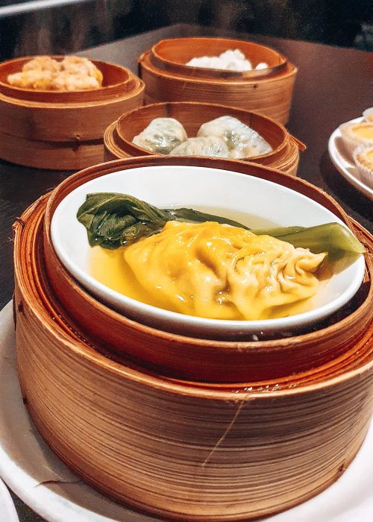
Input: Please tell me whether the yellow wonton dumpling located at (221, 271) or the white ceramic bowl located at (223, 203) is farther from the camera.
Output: The white ceramic bowl
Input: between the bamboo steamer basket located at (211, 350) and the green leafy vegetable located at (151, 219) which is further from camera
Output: The green leafy vegetable
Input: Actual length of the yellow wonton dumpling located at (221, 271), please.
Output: 86 mm
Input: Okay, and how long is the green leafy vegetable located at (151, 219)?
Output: 134 mm
